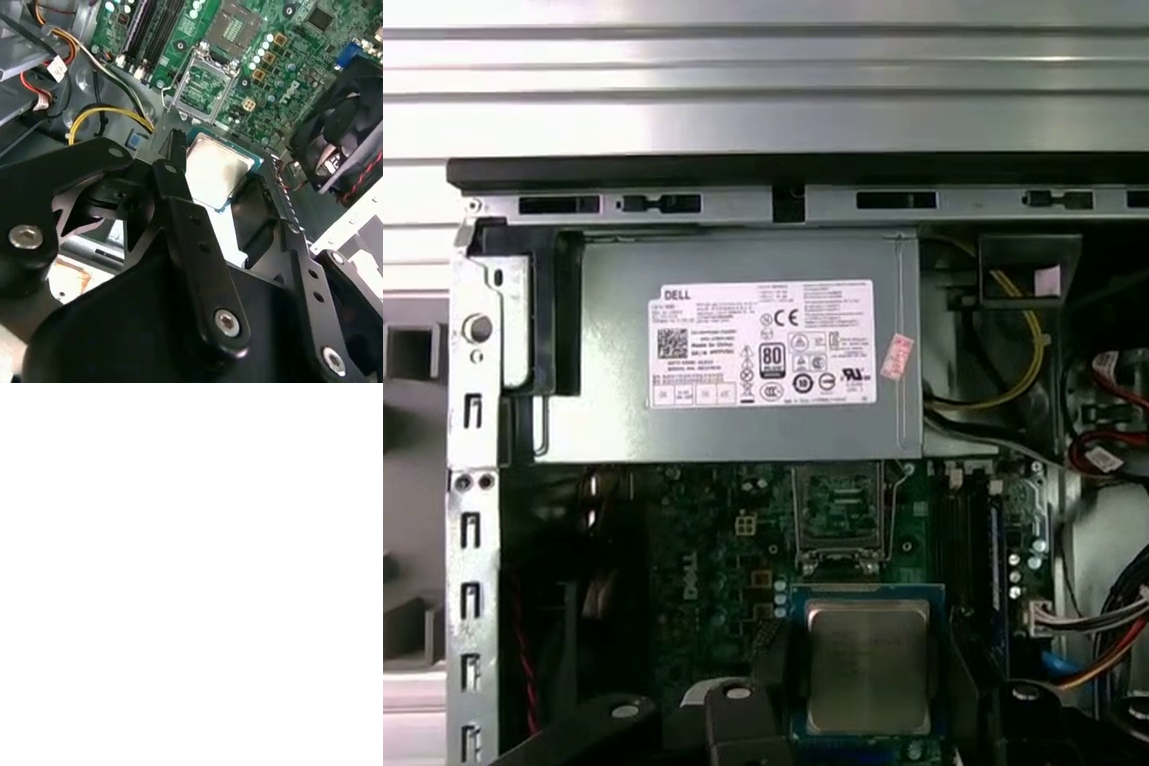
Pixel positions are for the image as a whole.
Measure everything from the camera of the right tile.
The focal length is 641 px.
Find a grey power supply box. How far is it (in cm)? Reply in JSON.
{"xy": [746, 345], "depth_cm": 22.1}
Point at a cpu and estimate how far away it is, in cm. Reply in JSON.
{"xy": [868, 662], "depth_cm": 15.1}
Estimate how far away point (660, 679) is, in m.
0.353
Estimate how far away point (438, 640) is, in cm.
32.8
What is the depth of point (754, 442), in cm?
22.0
